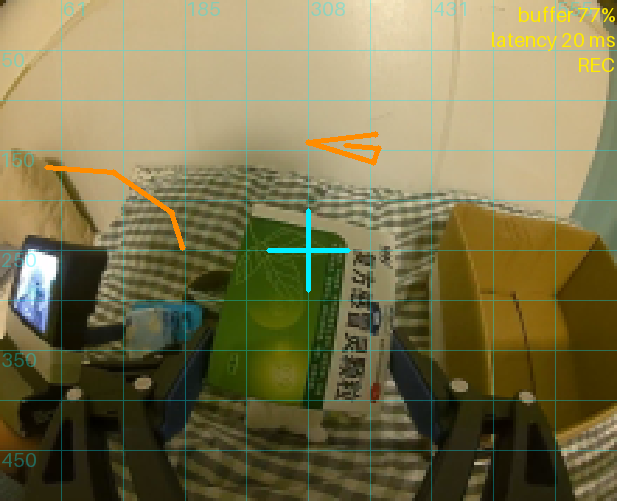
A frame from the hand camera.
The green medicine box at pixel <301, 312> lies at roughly 10.4 centimetres from the camera.
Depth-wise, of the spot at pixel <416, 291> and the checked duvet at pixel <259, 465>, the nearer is the checked duvet at pixel <259, 465>.
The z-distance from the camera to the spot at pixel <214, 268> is 29.6 centimetres.
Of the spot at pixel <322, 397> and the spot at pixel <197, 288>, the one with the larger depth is the spot at pixel <197, 288>.
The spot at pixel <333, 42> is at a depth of 26.1 centimetres.
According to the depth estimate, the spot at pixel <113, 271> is 28.9 centimetres from the camera.
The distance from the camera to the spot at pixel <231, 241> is 31.2 centimetres.
